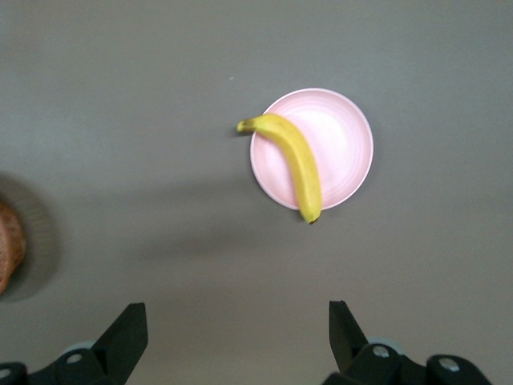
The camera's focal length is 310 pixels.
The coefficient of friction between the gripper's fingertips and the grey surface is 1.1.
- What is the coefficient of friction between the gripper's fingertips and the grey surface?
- 1.1
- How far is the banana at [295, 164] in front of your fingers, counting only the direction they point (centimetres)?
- Roughly 34.4 centimeters ahead of the tips.
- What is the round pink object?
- A plate
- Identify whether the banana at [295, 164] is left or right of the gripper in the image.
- It's right for the banana at [295, 164].
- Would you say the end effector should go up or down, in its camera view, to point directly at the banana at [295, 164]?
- Shift up, then it points at the banana at [295, 164].
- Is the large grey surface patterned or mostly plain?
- The grey surface is mostly plain, with soft shadows across it.
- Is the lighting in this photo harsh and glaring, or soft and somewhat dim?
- Soft and somewhat dim
